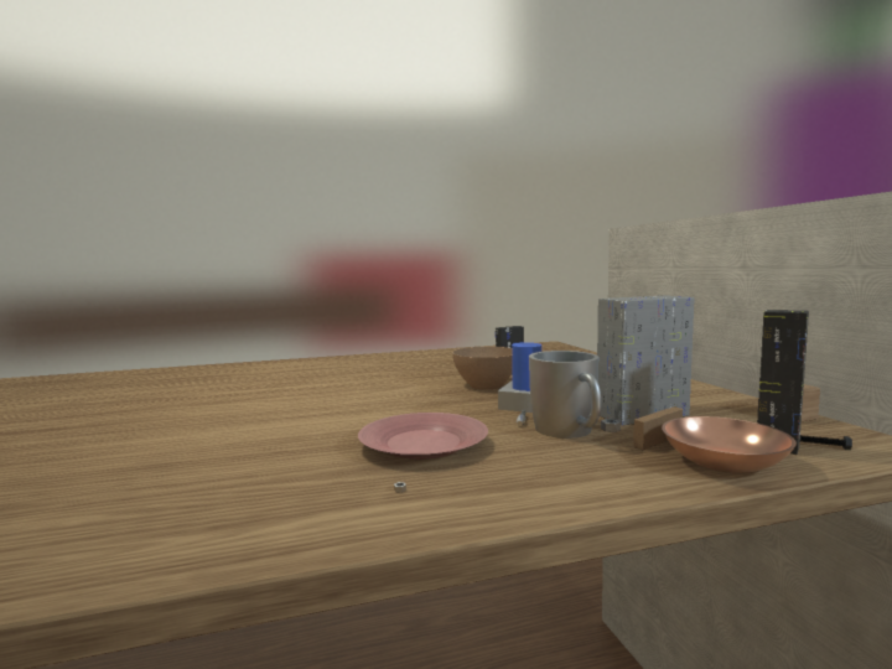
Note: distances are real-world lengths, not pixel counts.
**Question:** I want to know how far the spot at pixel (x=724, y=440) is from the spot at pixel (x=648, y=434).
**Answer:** around 0.076 m

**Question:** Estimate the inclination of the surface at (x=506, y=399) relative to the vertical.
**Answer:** around 0°

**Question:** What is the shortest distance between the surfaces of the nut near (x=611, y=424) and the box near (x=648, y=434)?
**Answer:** around 0.041 m

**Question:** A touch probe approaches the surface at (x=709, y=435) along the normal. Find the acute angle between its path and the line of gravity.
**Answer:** around 45°

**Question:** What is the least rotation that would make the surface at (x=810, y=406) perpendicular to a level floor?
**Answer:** around 0°

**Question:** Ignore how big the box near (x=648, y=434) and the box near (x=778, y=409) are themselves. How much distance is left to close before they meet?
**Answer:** around 0.072 m

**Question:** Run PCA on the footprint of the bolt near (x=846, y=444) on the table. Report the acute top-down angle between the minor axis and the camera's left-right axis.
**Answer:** around 65°

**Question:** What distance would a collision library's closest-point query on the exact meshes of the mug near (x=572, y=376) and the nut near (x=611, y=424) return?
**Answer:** around 0.010 m

